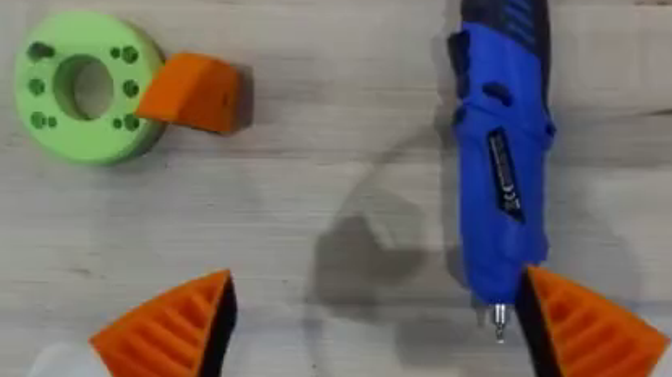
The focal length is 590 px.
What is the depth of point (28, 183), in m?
0.378
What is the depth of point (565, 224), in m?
0.354
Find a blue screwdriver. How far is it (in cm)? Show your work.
Location: (501, 41)
Endpoints: (460, 159), (544, 155)
Size in the image = sqrt((544 - 460)^2 + (159 - 155)^2) = 84 px
Physical size: about 4.5 cm
Depth = focal length * physical size / size in the image = 590 * 4.5 / 84 = 31.6 cm
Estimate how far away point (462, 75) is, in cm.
32.2
